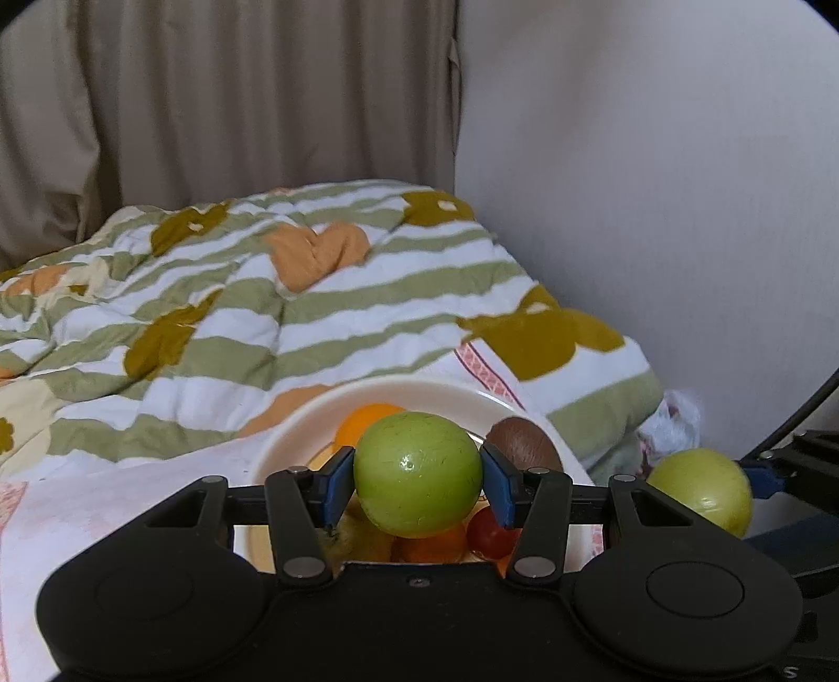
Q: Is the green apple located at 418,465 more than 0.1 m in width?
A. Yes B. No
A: B
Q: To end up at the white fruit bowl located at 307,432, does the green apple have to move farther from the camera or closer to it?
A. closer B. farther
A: B
